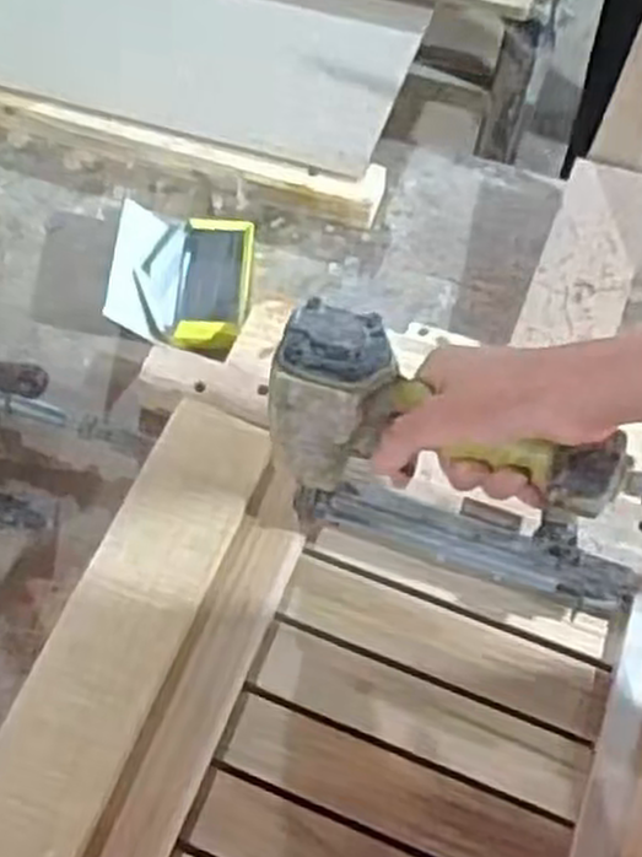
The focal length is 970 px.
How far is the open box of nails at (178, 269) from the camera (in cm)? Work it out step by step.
Opposite edges: (110, 266), (251, 292)
Physical size ≈ 11.9 cm
Size in pixels = √((251 − 110)² + (292 − 266)²) = 143 px
Depth = focal length × physical size ÷ size in pixels = 970 × 11.9 ÷ 143 = 80.7 cm
